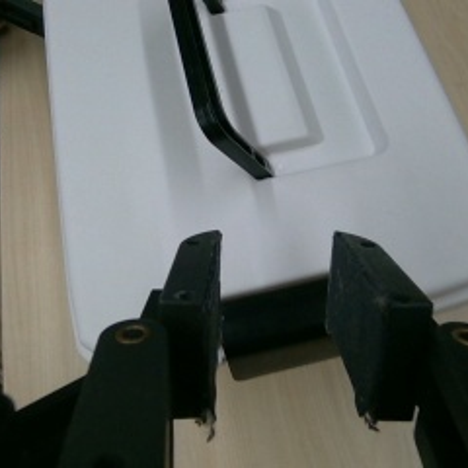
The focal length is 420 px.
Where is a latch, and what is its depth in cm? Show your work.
Location: (273, 326)
Edge pixels: (269, 288), (282, 345)
Span in pixels = sqrt((282 - 269)^2 + (345 - 288)^2) = 58 px
True span: about 2.1 cm
Distance from the camera = focal length * true span / span in pixels = 420 * 2.1 / 58 = 15.2 cm
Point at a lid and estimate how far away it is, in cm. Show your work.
Location: (143, 147)
Edge pixels: (58, 180), (461, 126)
Span in pixels = sqrt((461 - 58)^2 + (180 - 126)^2) = 407 px
True span: about 17.2 cm
Distance from the camera = focal length * true span / span in pixels = 420 * 17.2 / 407 = 17.7 cm
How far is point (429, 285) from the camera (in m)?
0.156
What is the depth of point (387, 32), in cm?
19.7
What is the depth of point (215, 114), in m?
0.143
